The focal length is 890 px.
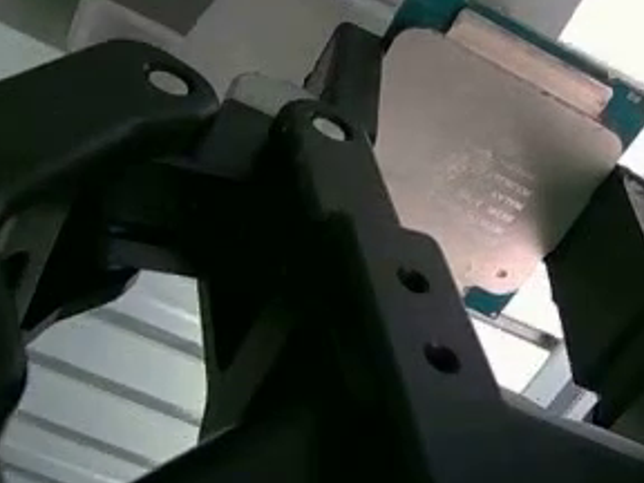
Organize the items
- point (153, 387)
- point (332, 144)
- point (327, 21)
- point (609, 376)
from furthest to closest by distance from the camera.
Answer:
point (153, 387) > point (327, 21) > point (609, 376) > point (332, 144)

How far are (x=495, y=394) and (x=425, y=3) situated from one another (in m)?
0.075

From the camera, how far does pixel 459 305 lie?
8.6 centimetres

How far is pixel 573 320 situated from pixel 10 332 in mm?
95

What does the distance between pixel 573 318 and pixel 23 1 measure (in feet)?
0.802

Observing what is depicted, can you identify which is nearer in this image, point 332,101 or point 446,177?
point 332,101

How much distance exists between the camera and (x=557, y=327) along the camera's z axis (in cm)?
36.6

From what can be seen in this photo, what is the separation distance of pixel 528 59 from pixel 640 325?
4.4cm

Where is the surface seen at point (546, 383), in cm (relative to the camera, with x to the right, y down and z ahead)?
(9.9, 6.2, 38.5)

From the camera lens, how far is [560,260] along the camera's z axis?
0.489 ft

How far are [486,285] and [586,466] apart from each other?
0.245ft

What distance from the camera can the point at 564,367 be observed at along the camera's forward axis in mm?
378

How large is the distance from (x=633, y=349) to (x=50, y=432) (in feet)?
1.213

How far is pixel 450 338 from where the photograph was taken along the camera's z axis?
81 millimetres

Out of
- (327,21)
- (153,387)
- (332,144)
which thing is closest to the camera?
(332,144)

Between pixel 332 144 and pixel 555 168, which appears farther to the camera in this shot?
pixel 555 168

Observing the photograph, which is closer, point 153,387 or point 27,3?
point 27,3

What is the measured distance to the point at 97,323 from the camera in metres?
0.401

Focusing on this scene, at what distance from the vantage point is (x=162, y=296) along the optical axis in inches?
15.26

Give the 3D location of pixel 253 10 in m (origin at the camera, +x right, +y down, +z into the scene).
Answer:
(-0.023, -0.079, 0.302)

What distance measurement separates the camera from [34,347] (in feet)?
1.354

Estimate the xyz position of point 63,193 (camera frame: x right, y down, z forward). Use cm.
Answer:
(-2.5, -0.5, 8.9)

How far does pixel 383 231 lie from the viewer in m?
0.091
